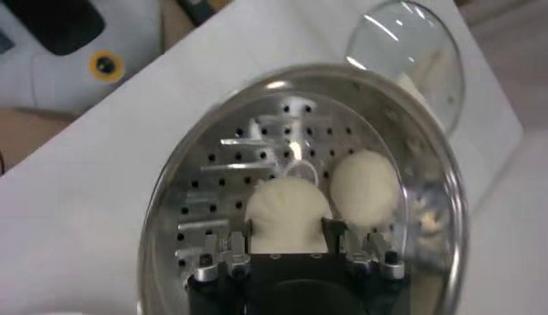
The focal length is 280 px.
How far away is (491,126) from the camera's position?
61.4cm

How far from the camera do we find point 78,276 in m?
0.345

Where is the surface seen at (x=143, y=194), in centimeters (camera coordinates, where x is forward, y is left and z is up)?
(37.2, 17.6, -4.2)

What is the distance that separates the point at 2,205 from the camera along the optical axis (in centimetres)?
31.9

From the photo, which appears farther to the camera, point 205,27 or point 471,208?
point 471,208

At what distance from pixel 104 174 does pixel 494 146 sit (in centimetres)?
75.0

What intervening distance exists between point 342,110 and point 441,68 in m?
0.302

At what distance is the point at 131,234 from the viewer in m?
0.367

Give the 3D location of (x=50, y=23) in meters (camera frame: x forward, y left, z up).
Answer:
(0.760, 0.616, 0.379)

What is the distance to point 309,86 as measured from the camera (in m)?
0.272

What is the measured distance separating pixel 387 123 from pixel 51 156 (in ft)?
1.285

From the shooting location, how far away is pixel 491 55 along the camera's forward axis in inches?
39.18

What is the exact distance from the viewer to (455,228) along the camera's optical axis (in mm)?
279

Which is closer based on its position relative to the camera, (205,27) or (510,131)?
(205,27)

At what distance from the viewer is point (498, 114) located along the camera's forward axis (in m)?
0.623

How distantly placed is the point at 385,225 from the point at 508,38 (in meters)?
1.105

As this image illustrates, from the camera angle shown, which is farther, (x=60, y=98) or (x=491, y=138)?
(x=60, y=98)
